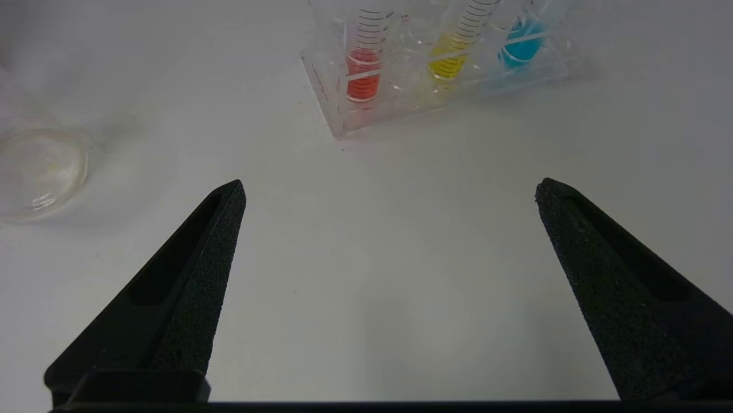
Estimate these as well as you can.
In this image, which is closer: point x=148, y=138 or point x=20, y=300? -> Point x=20, y=300.
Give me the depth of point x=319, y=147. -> 12 in.
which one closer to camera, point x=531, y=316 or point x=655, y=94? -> Point x=531, y=316.
